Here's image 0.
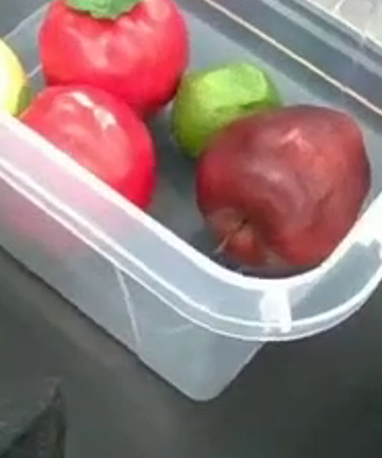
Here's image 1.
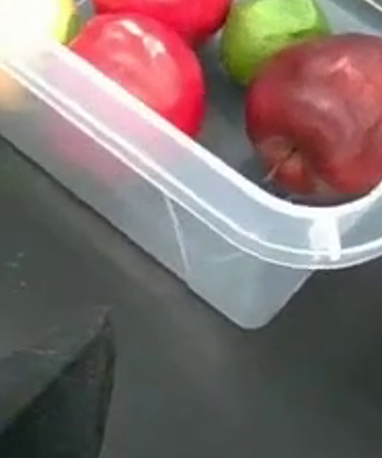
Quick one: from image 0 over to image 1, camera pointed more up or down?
Down
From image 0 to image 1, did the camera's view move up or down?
Down
